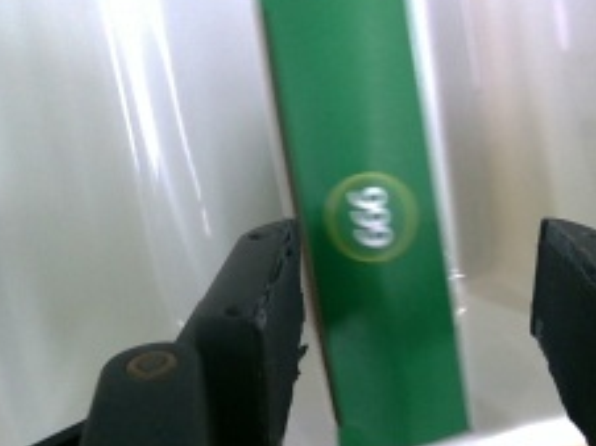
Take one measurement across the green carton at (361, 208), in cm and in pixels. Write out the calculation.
Real size ~ 2.8 cm
Endpoints: (298, 218), (433, 197)
Size in the image = sqrt((433 - 298)**2 + (218 - 197)**2) = 137 px
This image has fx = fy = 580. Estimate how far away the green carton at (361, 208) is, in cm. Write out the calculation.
Distance = focal length * real size / size in the image = 580 * 2.8 / 137 = 11.9 cm
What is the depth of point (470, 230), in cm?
25.4
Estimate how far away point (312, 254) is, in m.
0.116
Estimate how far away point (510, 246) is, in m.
0.257
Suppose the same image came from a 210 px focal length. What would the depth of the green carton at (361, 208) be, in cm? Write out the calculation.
Distance = focal length * real size / size in the image = 210 * 2.8 / 137 = 4.3 cm
